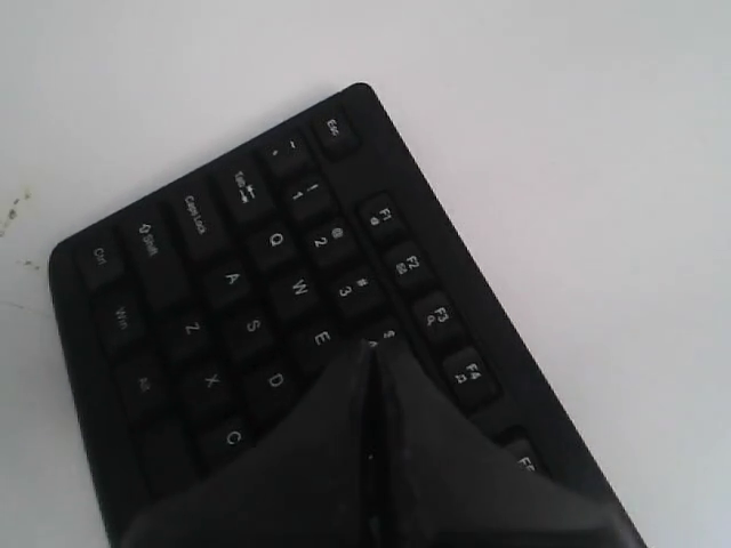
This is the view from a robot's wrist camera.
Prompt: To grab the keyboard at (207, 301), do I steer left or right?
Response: left

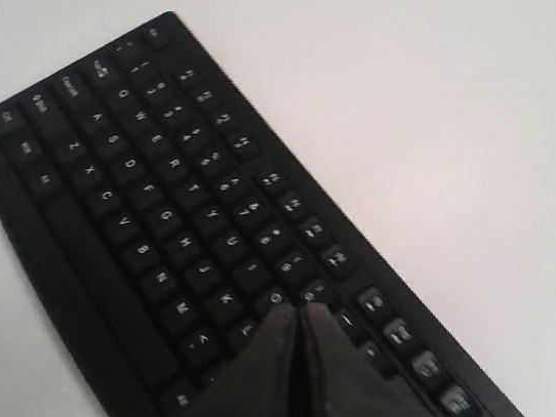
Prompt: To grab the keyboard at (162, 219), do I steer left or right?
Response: left

